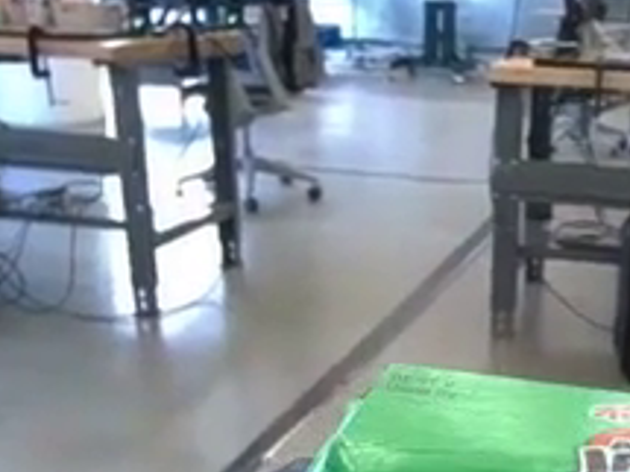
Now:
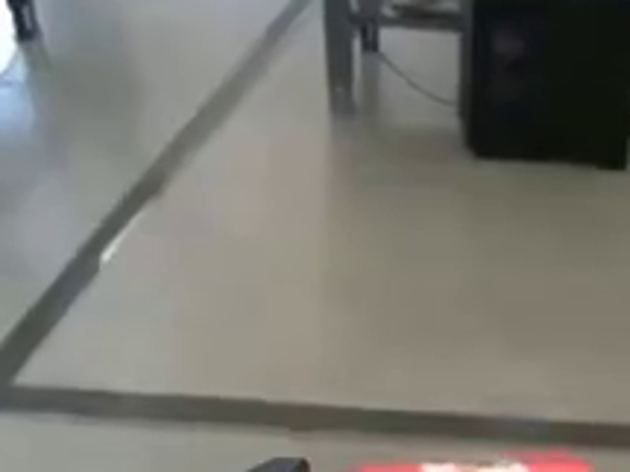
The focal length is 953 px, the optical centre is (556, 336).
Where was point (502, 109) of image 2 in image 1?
out of view
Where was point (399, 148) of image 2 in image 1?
[555, 369]
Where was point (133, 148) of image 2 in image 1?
[308, 361]
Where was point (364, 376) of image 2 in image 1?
out of view
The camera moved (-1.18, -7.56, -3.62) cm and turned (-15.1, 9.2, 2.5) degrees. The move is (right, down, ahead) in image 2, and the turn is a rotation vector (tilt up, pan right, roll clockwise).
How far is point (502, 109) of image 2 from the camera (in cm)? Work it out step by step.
Same point in image 1: out of view, so can't triangulate
Estimated depth ≈ 262.4 cm
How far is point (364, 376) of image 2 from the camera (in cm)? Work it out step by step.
Same point in image 1: out of view, so can't triangulate
Estimated depth ≈ 185.7 cm
